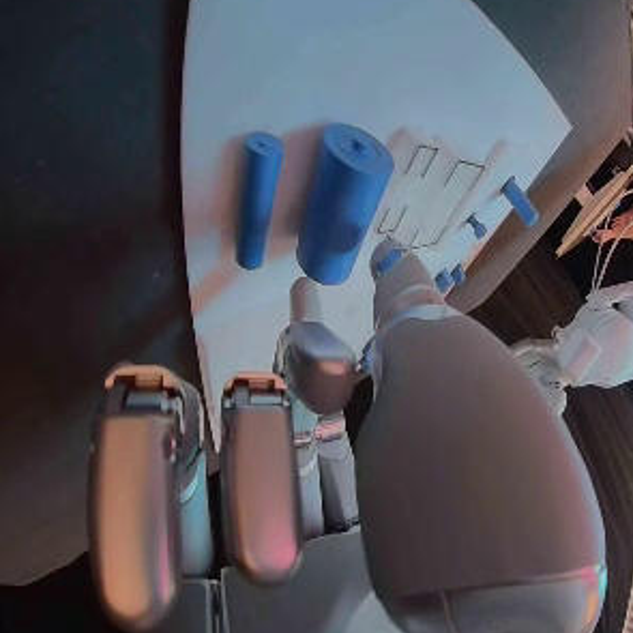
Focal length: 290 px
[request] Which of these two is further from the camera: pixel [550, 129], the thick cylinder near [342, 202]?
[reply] Pixel [550, 129] is the farther one.
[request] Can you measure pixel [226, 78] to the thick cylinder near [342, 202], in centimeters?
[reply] ~5.9 cm
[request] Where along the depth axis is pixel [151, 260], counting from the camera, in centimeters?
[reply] Somewhere near 12.1 cm.
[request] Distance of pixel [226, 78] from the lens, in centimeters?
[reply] The camera is 8.6 cm from pixel [226, 78].
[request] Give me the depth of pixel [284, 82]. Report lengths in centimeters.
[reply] About 9.7 cm.
